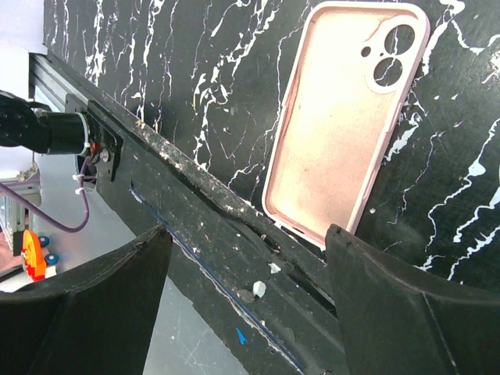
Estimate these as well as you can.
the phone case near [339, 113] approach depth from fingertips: 0.086 m
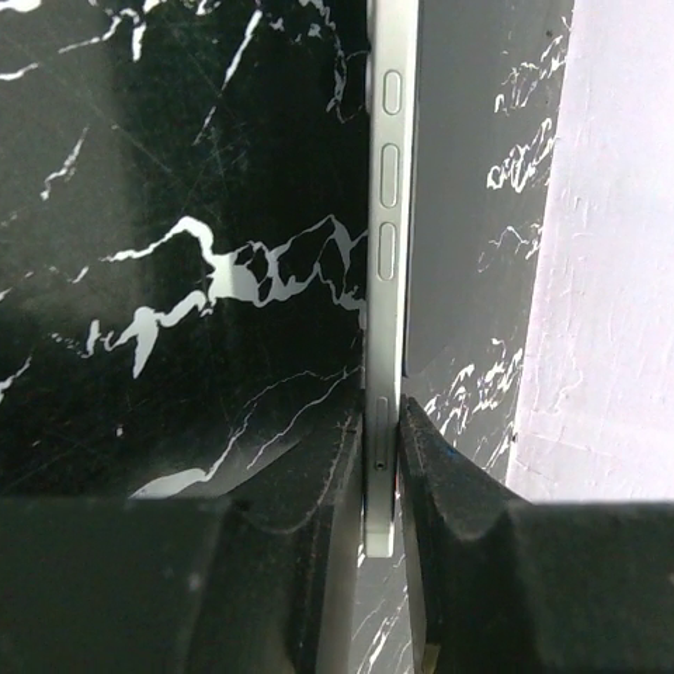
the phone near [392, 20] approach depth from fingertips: 0.023 m
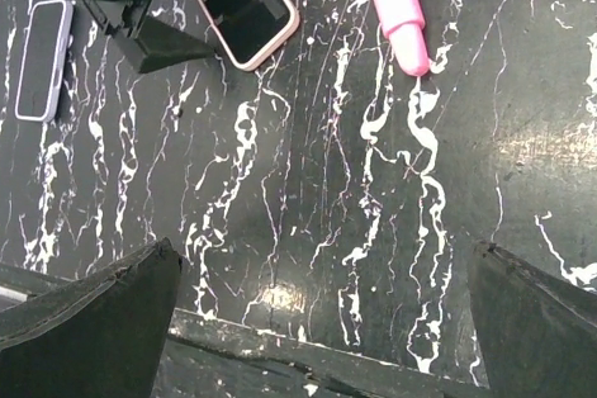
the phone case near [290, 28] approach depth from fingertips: 0.303 m
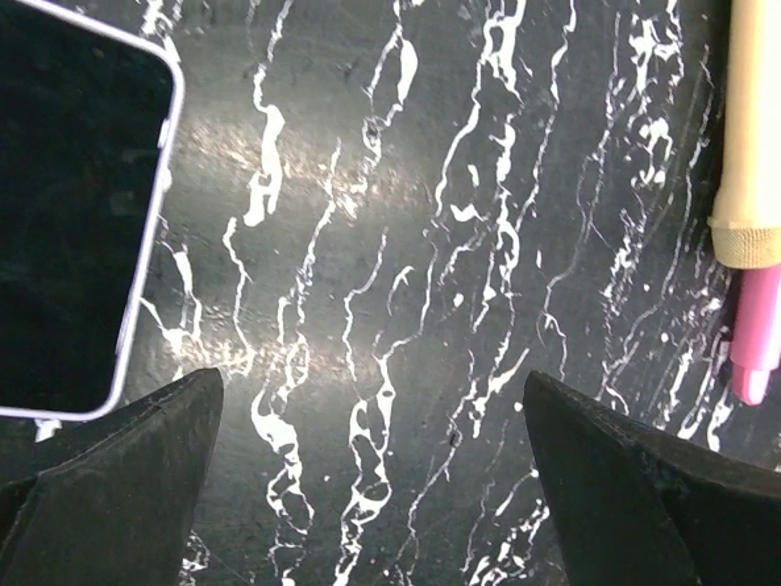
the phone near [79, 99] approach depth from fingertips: 0.097 m
